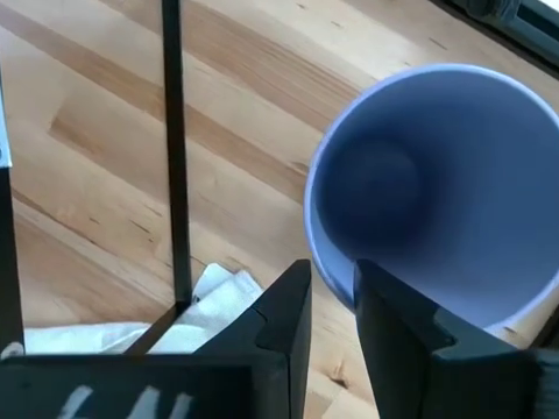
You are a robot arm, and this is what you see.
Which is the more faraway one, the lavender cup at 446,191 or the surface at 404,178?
My answer is the surface at 404,178.
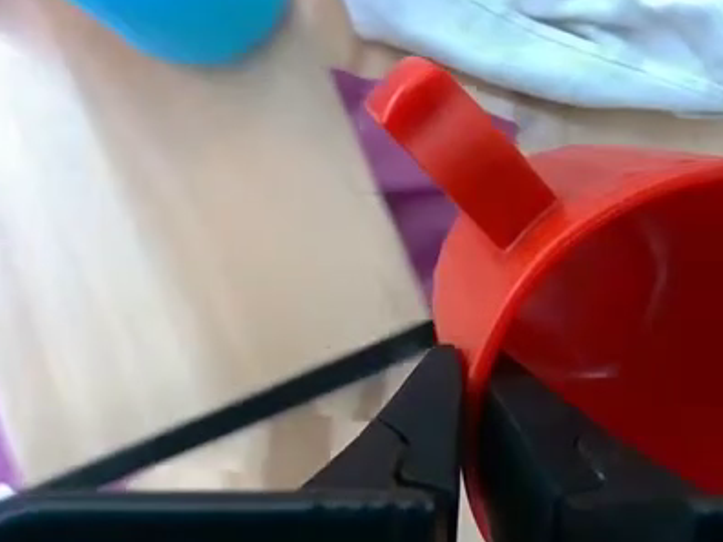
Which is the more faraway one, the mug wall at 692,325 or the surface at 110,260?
My answer is the surface at 110,260.
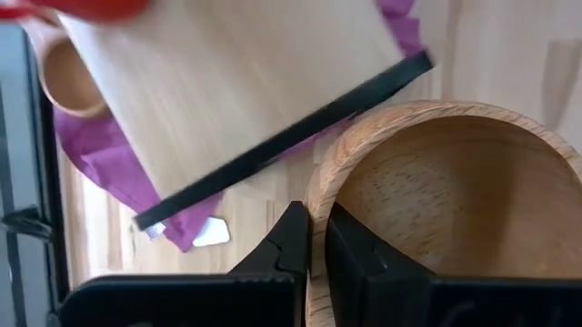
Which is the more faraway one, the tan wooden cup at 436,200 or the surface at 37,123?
My answer is the surface at 37,123.
